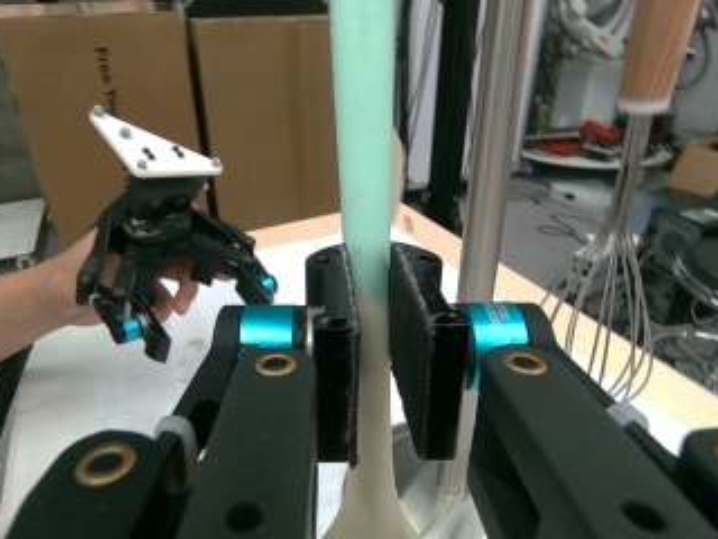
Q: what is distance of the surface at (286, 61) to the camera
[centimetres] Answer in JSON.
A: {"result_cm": 197}
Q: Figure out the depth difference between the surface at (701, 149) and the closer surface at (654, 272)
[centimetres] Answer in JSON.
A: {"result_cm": 87}
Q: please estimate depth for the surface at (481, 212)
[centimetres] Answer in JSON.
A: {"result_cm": 24}
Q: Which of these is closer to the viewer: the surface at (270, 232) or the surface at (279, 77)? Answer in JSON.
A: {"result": "surface at (270, 232)"}
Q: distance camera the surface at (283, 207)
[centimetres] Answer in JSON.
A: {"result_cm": 227}
